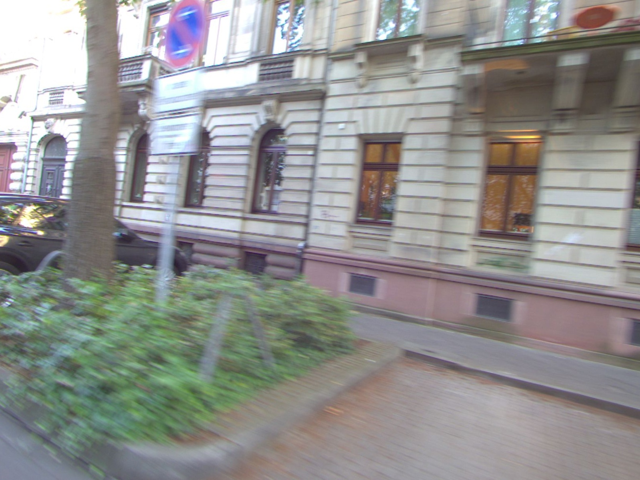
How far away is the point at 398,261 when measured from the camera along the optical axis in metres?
8.12

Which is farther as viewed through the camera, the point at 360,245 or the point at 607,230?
the point at 360,245

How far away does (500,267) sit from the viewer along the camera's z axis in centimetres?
752

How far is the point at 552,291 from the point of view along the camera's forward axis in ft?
22.5

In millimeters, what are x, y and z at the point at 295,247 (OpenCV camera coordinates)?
(-601, 183, 9366)

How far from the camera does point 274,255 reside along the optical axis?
31.7 feet

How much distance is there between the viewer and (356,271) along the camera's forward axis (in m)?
8.48

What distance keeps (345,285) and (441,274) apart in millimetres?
2027

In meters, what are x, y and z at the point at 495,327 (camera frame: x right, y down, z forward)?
(3.20, 1.53, 7.23)

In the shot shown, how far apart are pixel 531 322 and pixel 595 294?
1.05 metres

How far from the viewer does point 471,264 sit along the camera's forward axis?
768cm

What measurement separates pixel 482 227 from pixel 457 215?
58 centimetres

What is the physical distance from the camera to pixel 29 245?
5.51m

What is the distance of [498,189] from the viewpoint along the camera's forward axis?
506 inches

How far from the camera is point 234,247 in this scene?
10285 mm

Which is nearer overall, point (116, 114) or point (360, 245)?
point (116, 114)

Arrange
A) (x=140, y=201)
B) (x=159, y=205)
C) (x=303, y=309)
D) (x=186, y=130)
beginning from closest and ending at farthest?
(x=186, y=130) < (x=303, y=309) < (x=159, y=205) < (x=140, y=201)

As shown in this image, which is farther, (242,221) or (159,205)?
(159,205)

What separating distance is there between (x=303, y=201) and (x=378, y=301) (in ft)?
9.65

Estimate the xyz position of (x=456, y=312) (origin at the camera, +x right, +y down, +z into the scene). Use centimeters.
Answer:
(261, 133, 758)

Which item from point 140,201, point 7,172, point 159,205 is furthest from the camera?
point 7,172

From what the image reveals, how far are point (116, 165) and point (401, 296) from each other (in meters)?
5.68

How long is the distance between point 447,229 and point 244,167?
548 centimetres
